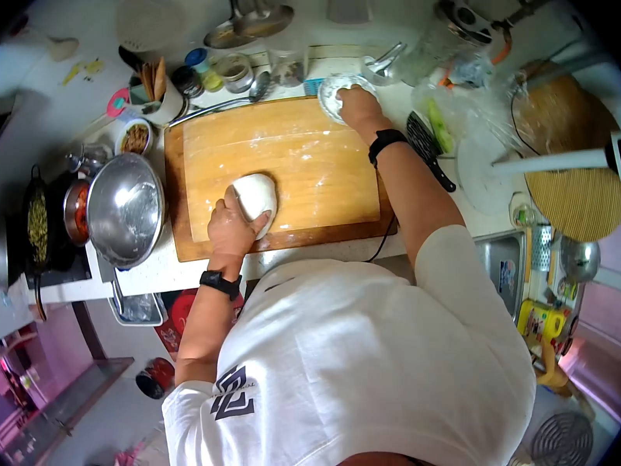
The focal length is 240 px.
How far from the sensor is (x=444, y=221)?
28.8 cm

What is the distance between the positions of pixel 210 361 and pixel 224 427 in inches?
6.45

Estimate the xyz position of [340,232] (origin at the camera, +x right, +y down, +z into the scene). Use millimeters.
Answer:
(73, -1, 578)

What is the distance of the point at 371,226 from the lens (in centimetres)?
56.9

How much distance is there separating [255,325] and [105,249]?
54.4cm

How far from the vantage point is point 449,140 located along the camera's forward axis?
1.755 ft

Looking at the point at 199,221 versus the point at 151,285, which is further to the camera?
the point at 151,285

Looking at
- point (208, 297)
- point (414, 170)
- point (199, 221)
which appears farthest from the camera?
point (199, 221)

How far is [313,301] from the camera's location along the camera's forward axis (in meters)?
0.25

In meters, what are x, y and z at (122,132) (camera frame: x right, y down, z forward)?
(-0.531, -0.304, 0.483)

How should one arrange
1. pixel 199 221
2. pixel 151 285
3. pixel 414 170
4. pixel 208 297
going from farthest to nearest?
pixel 151 285 > pixel 199 221 > pixel 208 297 > pixel 414 170

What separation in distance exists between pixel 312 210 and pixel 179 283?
1.386ft

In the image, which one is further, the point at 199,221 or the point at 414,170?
the point at 199,221

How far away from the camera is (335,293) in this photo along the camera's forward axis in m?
0.25

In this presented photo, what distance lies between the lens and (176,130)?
20.32 inches

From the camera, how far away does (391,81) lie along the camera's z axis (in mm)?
558

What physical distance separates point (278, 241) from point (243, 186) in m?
0.16

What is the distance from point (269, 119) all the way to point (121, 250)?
0.54 metres

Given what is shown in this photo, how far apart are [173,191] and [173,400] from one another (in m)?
0.49

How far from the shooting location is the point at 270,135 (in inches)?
20.78

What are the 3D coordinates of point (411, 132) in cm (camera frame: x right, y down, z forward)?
(27.1, -27.2, 56.0)

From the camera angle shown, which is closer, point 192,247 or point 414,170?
point 414,170

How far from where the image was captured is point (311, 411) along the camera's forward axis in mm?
152
